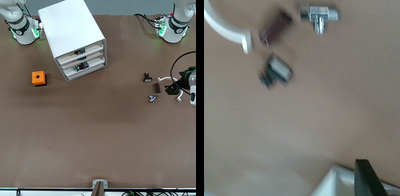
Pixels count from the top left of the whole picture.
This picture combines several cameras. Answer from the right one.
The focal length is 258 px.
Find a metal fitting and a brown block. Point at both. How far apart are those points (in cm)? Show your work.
Metal fitting: at (319, 15), depth ≈ 40.0 cm
Brown block: at (276, 27), depth ≈ 41.7 cm
Offset across the image ≈ 7.0 cm
Depth offset = 41.7 - 40.0 = 1.7 cm
Straight-line distance = √(offset across the image² + depth offset²) = √(7.0² + 1.7²) = 7.2 cm
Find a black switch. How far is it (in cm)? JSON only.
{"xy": [276, 71], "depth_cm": 46.3}
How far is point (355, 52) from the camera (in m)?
0.443
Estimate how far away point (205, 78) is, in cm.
54.7
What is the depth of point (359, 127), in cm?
53.7
